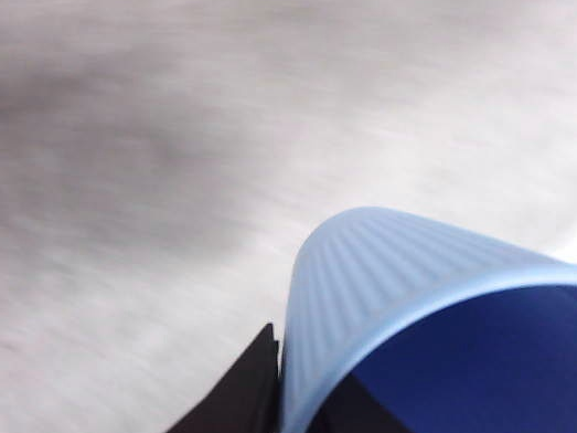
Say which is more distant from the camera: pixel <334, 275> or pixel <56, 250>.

Pixel <56, 250>

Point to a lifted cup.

<406, 320>

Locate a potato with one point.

Can't see any potato

